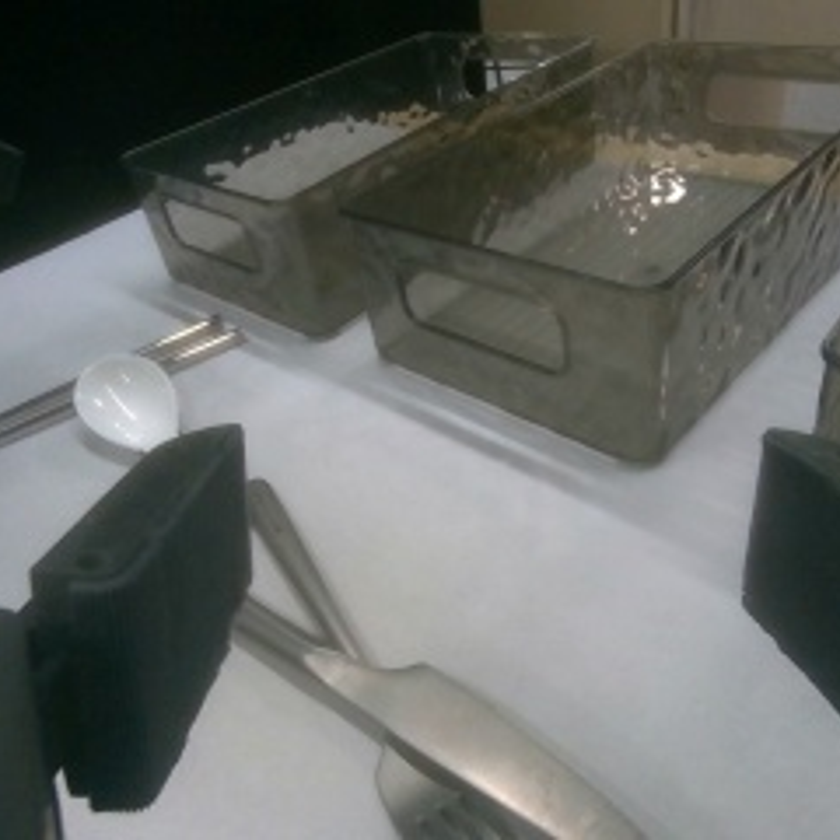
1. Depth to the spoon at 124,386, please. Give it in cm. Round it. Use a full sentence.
From where the picture was taken, the spoon at 124,386 is about 35 cm away.
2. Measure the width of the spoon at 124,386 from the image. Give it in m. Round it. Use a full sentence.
The spoon at 124,386 measures 0.05 m across.
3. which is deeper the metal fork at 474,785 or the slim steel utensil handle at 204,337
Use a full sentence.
Measured from the camera, the farther of the metal fork at 474,785 and the slim steel utensil handle at 204,337 is the slim steel utensil handle.
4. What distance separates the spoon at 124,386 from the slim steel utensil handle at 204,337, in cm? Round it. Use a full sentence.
As the crow flies, the spoon at 124,386 to the slim steel utensil handle at 204,337 is 6 cm.
